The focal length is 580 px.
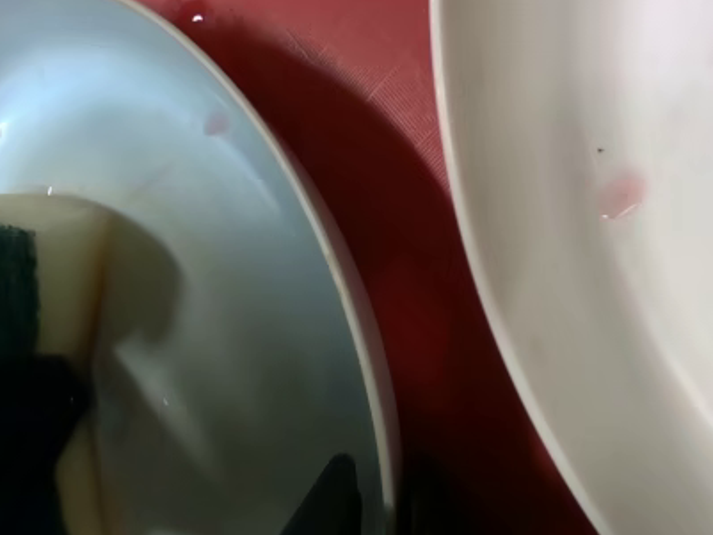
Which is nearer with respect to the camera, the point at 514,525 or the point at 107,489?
the point at 514,525

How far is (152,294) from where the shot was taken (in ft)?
0.382

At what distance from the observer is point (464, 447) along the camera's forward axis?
0.091m

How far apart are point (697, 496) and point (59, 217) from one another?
0.115 meters

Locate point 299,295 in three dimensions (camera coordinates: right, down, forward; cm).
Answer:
(-0.9, 0.5, 9.8)

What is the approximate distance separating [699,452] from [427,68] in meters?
0.065

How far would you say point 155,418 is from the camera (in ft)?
0.393

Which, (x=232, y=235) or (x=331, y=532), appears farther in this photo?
(x=232, y=235)

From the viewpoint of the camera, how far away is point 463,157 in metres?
0.065

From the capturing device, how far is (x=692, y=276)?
6.9cm

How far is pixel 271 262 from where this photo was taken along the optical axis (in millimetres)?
100

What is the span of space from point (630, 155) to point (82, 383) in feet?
0.378

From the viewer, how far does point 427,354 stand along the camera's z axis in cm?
9.3

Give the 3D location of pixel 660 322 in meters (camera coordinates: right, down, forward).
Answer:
(0.038, 0.007, 0.070)

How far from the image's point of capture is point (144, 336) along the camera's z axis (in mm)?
119

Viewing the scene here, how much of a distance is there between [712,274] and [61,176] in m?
0.126

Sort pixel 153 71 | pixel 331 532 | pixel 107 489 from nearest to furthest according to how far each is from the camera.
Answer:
pixel 331 532 < pixel 153 71 < pixel 107 489

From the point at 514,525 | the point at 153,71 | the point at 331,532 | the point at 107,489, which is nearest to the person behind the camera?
the point at 331,532

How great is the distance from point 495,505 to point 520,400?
0.70 inches

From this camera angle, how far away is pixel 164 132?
111mm

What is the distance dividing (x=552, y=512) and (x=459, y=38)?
6.8cm

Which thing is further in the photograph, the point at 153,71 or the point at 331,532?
the point at 153,71

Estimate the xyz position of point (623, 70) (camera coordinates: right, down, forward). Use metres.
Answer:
(0.033, -0.025, 0.070)
